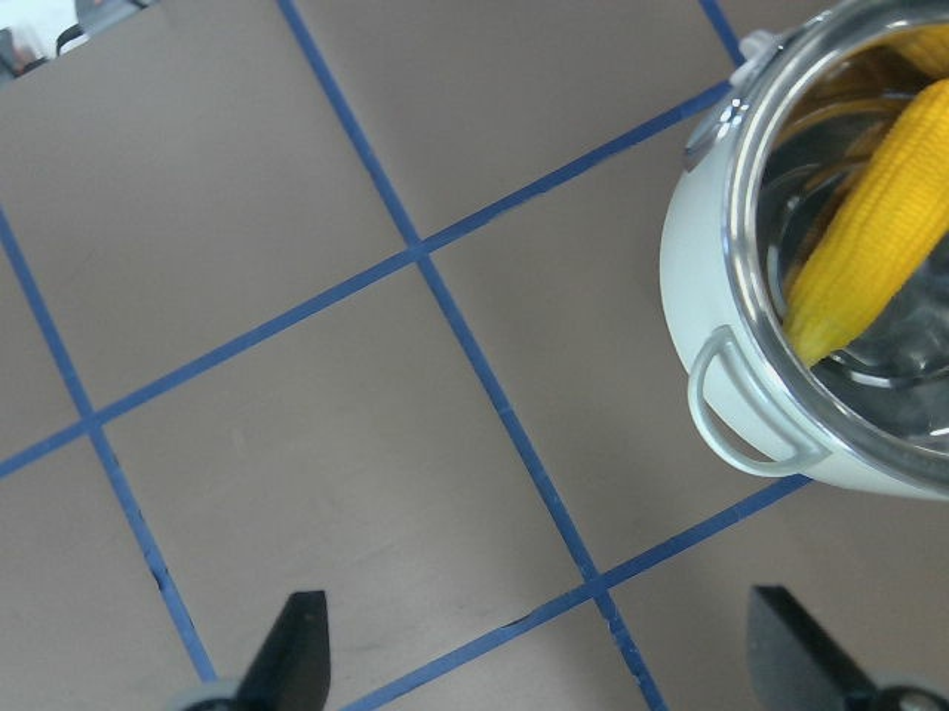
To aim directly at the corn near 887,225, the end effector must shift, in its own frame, up.
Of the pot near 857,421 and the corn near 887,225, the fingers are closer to the pot.
